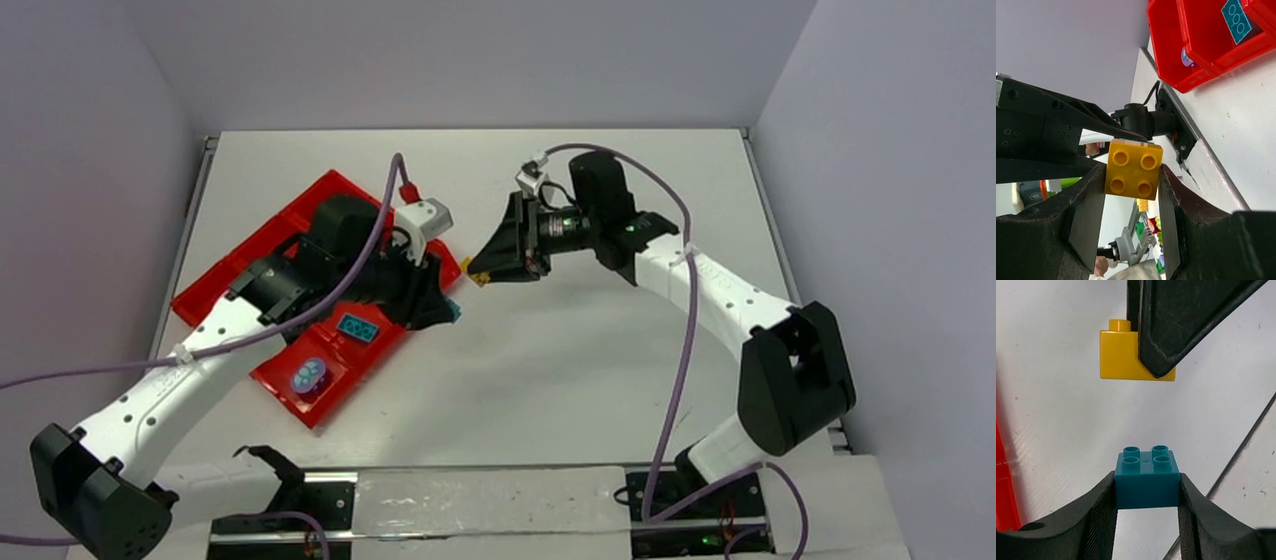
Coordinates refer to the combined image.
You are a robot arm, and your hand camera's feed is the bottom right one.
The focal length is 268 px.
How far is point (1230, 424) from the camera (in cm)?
41.2
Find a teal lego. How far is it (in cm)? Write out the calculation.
Position in the image: (1146, 477)
Endpoints: (1114, 478), (1179, 475)
Apparent span = √((1179 − 1114)² + (478 − 475)²) = 65 px
True span ≈ 3.0 cm
Depth = focal length × true span / apparent span = 268 × 3.0 / 65 = 12.4 cm
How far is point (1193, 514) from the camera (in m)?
0.09
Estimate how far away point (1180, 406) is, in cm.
38.5
